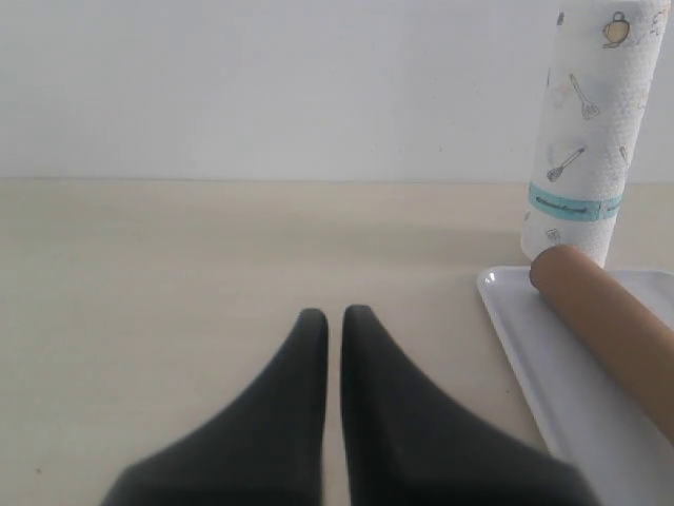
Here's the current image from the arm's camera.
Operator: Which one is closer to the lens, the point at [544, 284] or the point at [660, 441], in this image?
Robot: Depth-wise, of the point at [544, 284] and the point at [660, 441], the nearer is the point at [660, 441].
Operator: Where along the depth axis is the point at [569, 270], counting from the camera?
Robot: The scene depth at the point at [569, 270] is 442 millimetres.
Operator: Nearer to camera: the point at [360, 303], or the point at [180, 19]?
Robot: Between the point at [360, 303] and the point at [180, 19], the one more in the foreground is the point at [360, 303].
